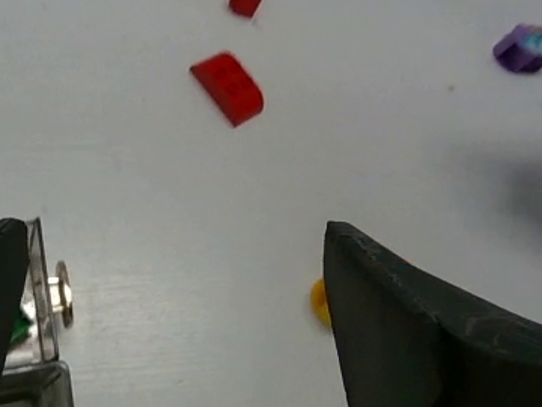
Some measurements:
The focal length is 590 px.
the depth at the surface at x=185, y=180? Tell me briefly.
442 mm or so.
Camera-to-surface at x=512, y=305 range? Tell me briefly.
Around 522 mm.
Of the two, the surface at x=381, y=112 and the surface at x=217, y=143, which is closest to the camera? Answer in a sentence.
The surface at x=217, y=143 is the nearer one.
